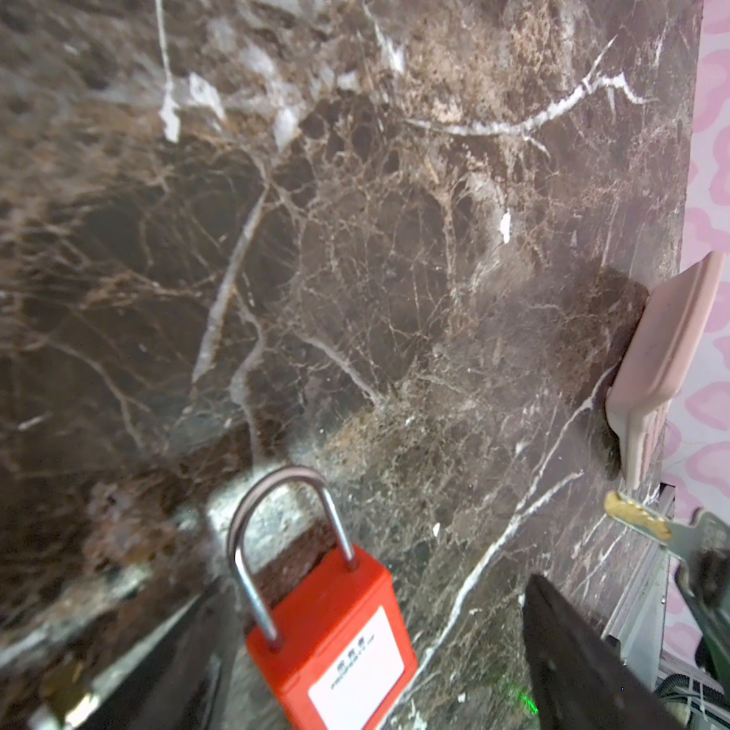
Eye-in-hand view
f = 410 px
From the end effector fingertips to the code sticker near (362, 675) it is 0.042 meters.
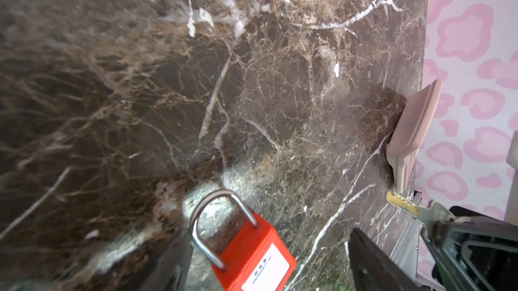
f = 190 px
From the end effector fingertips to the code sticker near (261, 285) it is 0.044 meters.
